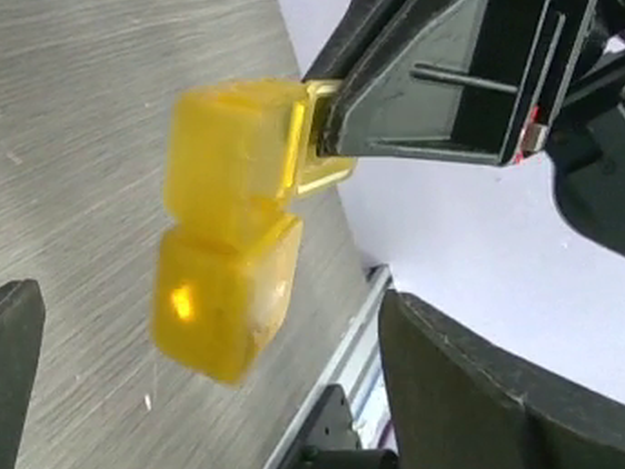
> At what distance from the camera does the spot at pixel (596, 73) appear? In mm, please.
Looks like 295 mm.
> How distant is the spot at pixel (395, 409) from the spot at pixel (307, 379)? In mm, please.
It's about 415 mm.
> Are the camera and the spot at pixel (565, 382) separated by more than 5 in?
No
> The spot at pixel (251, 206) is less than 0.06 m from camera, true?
No
